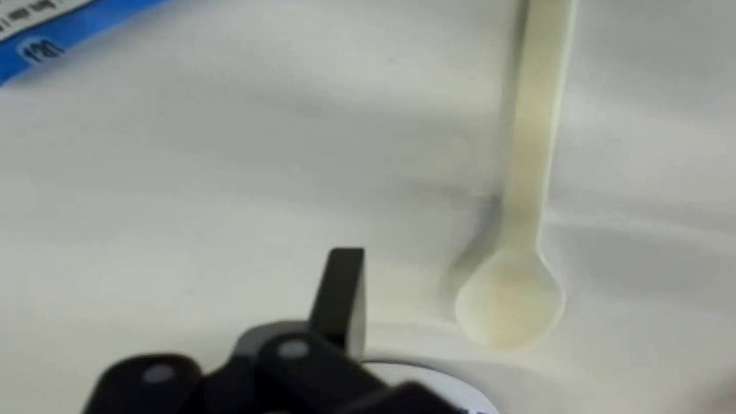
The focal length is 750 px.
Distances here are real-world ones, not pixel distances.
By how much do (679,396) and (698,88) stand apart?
0.182 metres

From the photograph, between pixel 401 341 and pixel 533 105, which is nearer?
pixel 533 105

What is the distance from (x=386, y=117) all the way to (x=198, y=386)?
3.98 inches

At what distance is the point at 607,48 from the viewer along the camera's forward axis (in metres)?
0.171

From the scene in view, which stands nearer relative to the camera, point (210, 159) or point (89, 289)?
point (210, 159)

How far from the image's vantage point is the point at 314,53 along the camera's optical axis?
0.582 ft

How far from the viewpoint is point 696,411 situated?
32.4cm

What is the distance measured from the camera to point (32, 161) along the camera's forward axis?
21.1cm

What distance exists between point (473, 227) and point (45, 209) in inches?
4.99

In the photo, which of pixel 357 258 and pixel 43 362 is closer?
pixel 357 258

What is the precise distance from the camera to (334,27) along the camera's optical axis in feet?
0.560

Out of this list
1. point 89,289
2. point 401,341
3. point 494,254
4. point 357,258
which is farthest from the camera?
point 401,341

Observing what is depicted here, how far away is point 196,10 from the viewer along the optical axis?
0.169 metres

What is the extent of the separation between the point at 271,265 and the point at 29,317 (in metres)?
0.097

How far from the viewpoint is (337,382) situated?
107 mm

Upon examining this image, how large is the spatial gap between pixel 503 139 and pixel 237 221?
0.085 meters

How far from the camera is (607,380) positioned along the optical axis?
0.303 m

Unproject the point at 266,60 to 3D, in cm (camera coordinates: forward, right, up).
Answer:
(18.0, -2.4, 3.5)

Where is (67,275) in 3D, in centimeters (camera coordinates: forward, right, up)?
(25.5, -9.8, -2.2)

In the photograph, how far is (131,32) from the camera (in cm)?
17.5

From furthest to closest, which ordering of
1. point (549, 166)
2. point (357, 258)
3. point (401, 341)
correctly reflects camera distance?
point (401, 341)
point (549, 166)
point (357, 258)

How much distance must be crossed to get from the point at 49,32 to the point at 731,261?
20.5 cm

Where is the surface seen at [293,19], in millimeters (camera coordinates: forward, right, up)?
(170, -17, 42)
